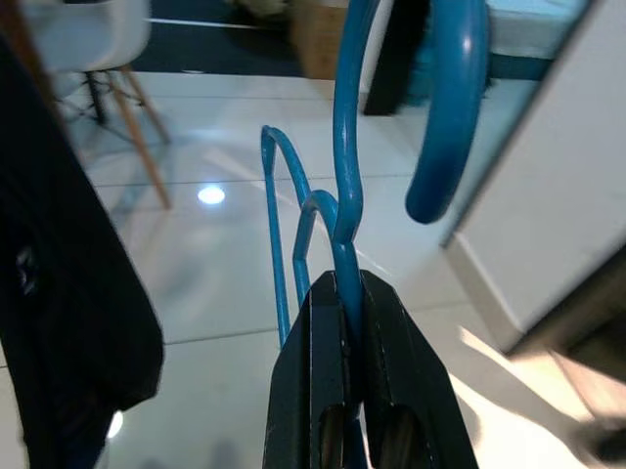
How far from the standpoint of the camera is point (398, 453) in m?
0.064

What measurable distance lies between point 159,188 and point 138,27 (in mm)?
433

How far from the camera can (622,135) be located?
28.09 inches

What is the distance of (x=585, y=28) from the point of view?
75.3 centimetres

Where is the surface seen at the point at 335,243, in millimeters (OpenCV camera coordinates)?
(5, 4, 92)

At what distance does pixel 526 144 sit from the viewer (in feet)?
2.878

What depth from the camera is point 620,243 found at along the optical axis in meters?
0.739

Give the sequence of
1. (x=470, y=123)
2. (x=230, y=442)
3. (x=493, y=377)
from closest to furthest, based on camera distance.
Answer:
(x=470, y=123) < (x=230, y=442) < (x=493, y=377)

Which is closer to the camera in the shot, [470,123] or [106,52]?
[470,123]

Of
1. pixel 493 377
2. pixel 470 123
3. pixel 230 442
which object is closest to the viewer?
pixel 470 123

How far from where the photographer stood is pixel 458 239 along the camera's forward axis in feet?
3.698

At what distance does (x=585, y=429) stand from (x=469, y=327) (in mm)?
315

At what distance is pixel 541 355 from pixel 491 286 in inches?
8.11

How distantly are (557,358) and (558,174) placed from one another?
19.01 inches

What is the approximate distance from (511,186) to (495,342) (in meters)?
0.396

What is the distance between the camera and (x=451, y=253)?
115.9 centimetres

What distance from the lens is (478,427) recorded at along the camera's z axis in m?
0.840

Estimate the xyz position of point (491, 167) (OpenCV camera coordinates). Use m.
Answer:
(0.445, -0.145, 0.978)

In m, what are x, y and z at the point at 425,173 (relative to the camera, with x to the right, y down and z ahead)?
(0.018, -0.008, 0.062)

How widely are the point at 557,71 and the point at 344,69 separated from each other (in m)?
0.917

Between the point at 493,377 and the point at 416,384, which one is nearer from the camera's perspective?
the point at 416,384

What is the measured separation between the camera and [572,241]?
80.6cm

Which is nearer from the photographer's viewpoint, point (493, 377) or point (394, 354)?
point (394, 354)
